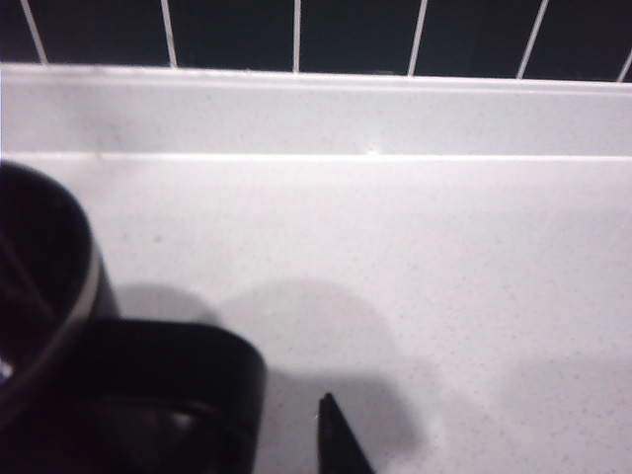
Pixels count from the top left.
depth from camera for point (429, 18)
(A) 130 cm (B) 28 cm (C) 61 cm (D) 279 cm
(B) 28 cm
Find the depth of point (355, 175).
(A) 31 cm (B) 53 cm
(A) 31 cm
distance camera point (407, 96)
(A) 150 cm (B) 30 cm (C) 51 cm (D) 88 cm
(B) 30 cm
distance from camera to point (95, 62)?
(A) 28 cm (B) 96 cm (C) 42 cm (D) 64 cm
(A) 28 cm
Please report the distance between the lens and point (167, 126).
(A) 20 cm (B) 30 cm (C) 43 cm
(B) 30 cm
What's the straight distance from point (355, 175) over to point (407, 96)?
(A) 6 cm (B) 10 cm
(A) 6 cm
